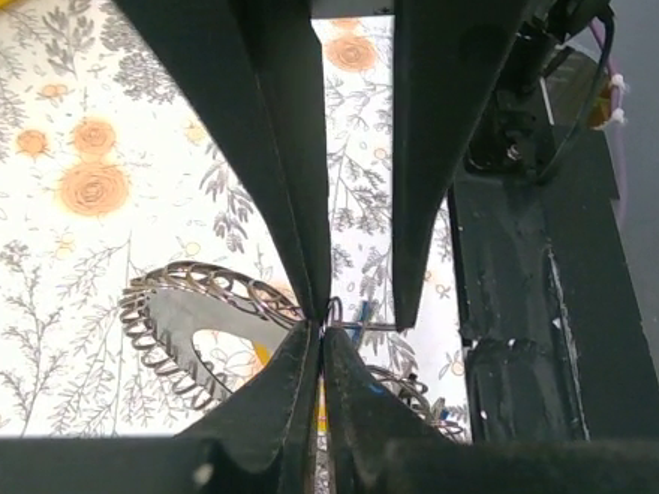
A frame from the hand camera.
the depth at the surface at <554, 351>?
365 mm
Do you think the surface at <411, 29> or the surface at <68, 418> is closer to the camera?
the surface at <411, 29>
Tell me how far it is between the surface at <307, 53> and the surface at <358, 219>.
257 mm
